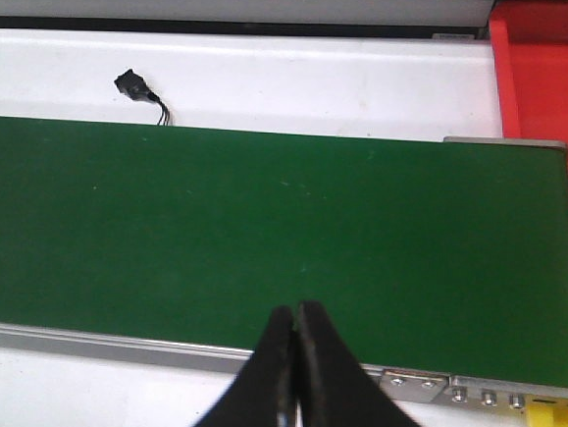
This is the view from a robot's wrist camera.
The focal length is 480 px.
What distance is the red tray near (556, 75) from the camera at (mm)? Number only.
419
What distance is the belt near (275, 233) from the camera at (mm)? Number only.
292
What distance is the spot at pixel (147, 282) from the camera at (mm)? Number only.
284
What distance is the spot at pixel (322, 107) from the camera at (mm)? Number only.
428
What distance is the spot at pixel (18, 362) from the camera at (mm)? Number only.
342
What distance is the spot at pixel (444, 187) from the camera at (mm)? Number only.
296
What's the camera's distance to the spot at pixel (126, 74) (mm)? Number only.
449
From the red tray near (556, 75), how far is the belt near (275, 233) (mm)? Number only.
303
